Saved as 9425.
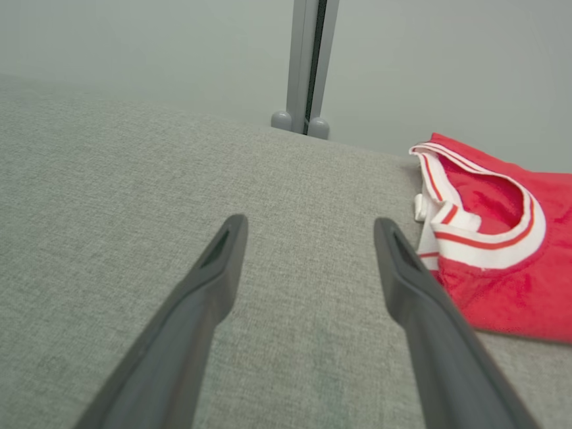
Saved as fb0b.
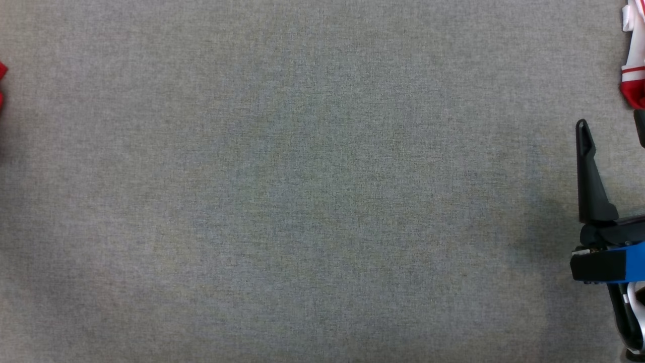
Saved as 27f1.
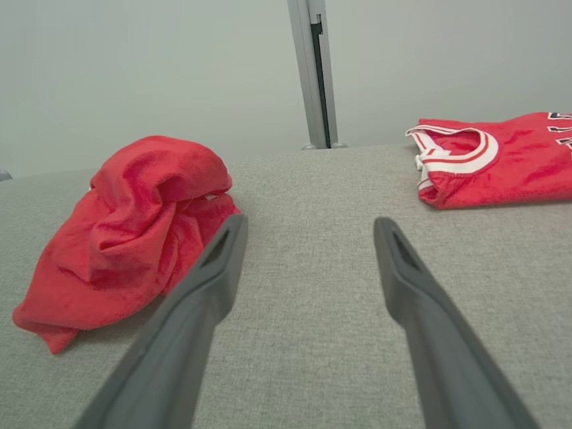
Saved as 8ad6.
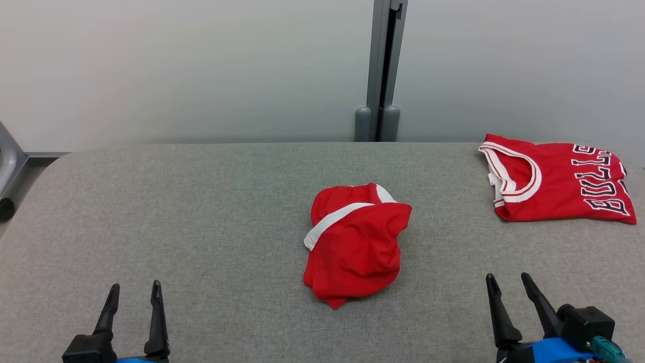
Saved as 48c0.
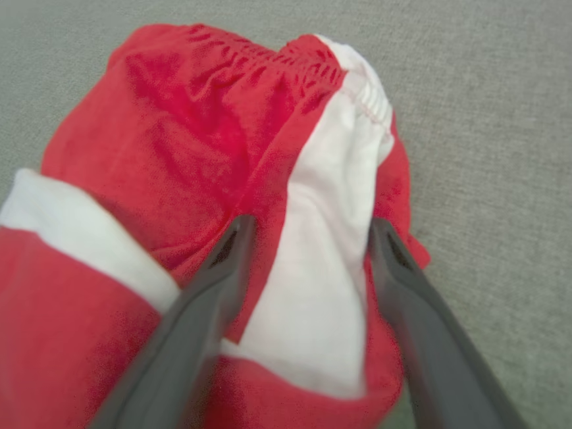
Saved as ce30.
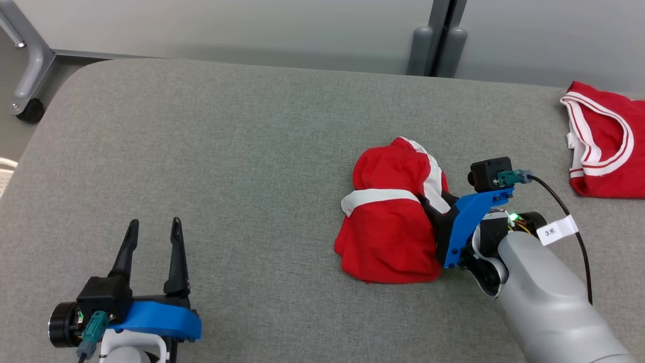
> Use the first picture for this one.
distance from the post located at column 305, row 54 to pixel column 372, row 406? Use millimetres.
Around 506 millimetres
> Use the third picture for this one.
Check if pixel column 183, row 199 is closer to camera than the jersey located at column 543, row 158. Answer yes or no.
Yes
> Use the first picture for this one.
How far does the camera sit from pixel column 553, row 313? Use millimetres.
Around 147 millimetres
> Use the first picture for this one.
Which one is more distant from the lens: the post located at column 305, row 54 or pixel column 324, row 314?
The post located at column 305, row 54
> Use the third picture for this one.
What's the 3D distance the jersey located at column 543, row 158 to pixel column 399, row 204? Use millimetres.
Around 136 millimetres
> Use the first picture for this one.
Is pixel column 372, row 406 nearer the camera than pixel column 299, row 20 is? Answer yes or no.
Yes
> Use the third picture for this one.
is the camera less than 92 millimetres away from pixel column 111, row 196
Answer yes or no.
No
